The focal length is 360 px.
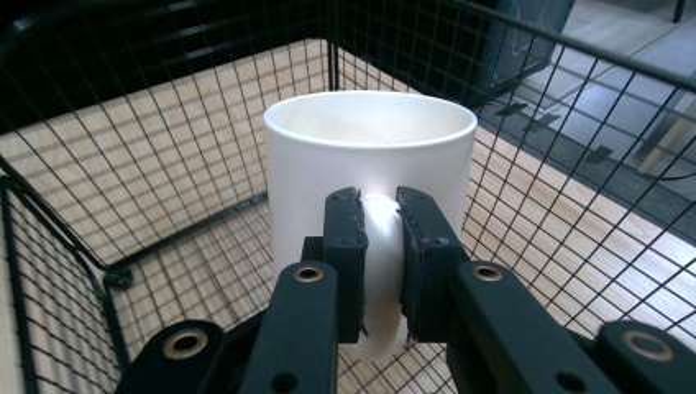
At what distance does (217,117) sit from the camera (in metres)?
0.393

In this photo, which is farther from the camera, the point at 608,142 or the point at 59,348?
the point at 608,142

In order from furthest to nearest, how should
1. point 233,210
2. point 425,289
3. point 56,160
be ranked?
point 56,160 > point 233,210 > point 425,289

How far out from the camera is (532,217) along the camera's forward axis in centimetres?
29.0

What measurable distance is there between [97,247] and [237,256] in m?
0.108

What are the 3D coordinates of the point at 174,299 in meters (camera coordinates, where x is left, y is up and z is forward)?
(0.115, -0.069, 0.238)

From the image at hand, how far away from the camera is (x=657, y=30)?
2117 mm

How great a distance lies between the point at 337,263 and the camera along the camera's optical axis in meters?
0.073

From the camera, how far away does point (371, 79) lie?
0.449m

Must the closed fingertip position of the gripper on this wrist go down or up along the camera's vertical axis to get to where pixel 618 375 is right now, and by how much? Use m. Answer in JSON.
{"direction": "down", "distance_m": 0.020}

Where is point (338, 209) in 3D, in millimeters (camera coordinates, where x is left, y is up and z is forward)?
(2, -3, 86)

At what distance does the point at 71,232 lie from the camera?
210 millimetres

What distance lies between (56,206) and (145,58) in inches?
15.65

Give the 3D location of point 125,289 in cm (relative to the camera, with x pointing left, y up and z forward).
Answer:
(15.1, -6.4, 24.2)

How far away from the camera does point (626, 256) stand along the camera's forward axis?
0.858 ft

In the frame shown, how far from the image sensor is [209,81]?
1.477ft

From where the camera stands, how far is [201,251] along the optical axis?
0.867ft

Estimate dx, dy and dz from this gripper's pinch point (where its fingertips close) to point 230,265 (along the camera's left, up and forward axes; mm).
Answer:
(93, -43, 144)

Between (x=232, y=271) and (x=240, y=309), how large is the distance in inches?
1.23

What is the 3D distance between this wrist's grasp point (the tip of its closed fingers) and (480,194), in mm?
222

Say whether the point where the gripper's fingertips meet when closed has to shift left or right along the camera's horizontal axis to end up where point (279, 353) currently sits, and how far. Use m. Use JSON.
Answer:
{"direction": "left", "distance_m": 0.018}

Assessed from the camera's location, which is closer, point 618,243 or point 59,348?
point 59,348

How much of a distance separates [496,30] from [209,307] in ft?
4.570

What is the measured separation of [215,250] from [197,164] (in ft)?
0.358

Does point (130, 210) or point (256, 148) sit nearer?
point (130, 210)

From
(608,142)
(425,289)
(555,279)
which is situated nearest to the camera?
(425,289)

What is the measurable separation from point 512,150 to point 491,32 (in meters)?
1.116
